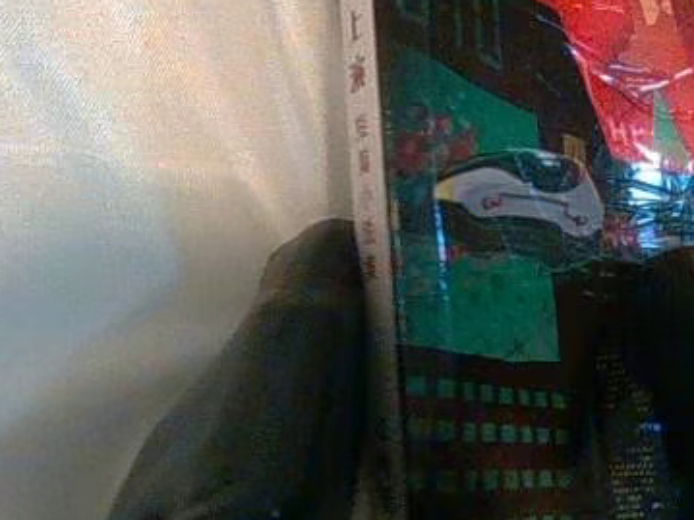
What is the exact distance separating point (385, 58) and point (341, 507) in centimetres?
5.0

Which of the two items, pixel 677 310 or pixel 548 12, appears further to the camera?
pixel 548 12

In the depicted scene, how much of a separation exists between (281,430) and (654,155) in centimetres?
6.5

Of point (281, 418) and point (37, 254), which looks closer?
point (281, 418)

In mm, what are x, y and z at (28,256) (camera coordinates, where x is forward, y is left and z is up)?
(93, 36, 1)

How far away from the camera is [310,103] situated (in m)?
0.105

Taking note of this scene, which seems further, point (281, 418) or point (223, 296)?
point (223, 296)

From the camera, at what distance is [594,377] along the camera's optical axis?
9.3 cm

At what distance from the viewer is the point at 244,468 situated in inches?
2.49

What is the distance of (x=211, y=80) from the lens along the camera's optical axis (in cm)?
10.4

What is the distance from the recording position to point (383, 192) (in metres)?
0.090

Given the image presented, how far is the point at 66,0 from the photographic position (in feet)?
0.331

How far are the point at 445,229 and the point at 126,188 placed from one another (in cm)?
3.9

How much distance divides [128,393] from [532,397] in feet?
0.151

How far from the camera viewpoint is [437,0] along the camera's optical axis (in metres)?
0.095

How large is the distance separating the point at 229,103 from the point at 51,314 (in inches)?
1.31

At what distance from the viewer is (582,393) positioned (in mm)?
93

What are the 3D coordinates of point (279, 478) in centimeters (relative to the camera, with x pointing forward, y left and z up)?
(6.3, 0.5, -1.7)

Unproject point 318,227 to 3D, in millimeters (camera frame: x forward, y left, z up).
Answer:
(93, 3, 4)

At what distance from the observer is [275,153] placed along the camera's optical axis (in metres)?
0.104
